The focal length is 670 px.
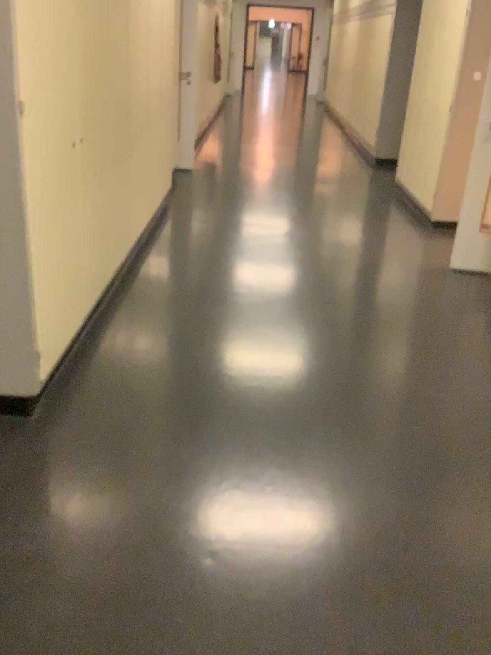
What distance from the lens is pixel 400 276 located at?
4.46 metres

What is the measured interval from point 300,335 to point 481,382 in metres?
0.90

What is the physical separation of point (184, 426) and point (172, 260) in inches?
80.5

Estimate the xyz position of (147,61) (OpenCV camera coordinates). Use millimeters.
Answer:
(-646, -1757, 4404)

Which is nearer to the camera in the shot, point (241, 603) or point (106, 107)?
point (241, 603)

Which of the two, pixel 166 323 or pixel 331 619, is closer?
pixel 331 619

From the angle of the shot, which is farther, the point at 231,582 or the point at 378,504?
the point at 378,504

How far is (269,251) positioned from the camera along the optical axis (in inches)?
187

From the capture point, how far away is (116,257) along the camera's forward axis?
4000 millimetres

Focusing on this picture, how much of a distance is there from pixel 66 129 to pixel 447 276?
287 cm

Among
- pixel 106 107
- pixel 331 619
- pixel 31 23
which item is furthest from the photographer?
pixel 106 107

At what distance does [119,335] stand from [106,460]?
1.07 meters

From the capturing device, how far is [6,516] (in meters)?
2.05

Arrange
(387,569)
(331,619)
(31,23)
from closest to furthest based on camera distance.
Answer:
(331,619), (387,569), (31,23)

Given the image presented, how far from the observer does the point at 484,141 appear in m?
4.36

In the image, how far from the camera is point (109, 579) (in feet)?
6.04

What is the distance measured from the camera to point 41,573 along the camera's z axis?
185 centimetres

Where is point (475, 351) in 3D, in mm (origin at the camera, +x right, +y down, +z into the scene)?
(1174, 121, 3444)

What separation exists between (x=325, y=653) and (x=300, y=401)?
126cm

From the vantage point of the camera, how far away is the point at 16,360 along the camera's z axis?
97.9 inches

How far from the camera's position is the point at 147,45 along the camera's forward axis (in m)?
4.35

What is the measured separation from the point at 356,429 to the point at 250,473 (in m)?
0.53

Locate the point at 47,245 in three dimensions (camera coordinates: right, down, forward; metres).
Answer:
(-0.74, -0.31, 2.50)
